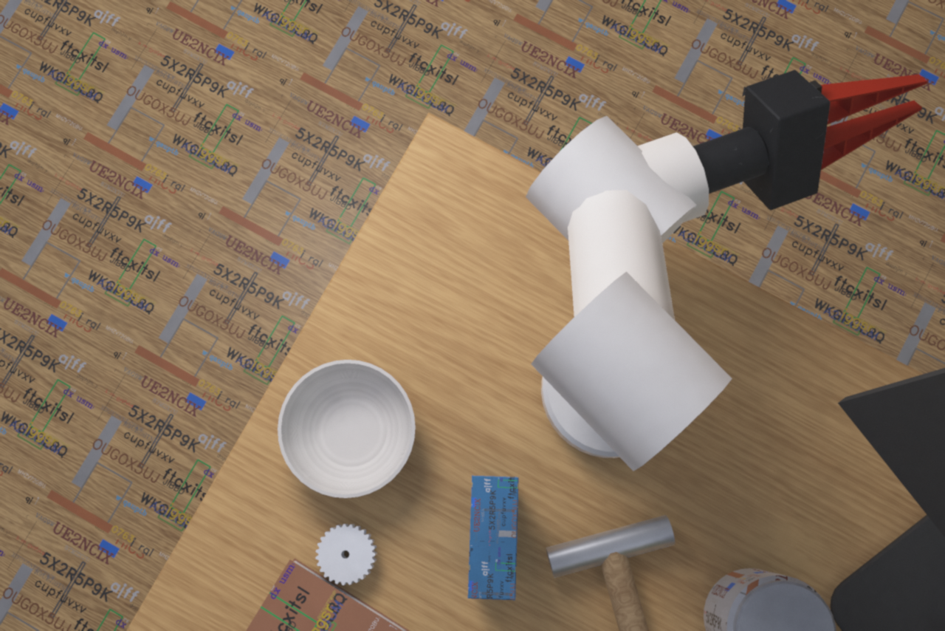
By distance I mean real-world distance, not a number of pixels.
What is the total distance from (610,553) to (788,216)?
89.8 centimetres

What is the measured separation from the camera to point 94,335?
5.592ft

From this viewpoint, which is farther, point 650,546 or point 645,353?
point 650,546

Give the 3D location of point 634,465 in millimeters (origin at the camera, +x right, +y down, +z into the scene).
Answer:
(110, 102, 769)

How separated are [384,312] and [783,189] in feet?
1.22

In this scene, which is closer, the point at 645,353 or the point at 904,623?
the point at 645,353

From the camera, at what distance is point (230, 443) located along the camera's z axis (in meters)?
1.68

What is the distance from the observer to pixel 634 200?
0.87 m

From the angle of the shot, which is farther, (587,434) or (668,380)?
(587,434)

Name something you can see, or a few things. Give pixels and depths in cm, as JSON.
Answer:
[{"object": "box", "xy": [493, 538], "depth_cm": 84.5}, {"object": "hammer", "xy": [615, 563], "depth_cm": 98.1}]

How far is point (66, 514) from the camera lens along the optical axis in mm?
1661

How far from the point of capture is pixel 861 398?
827 mm

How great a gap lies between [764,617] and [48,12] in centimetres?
146.6

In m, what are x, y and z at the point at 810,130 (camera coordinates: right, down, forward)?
(0.274, -0.150, 0.915)

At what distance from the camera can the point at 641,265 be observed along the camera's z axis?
32.17 inches

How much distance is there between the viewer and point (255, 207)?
5.690 ft

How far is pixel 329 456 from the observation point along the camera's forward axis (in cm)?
102.0

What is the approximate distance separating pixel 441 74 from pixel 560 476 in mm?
920
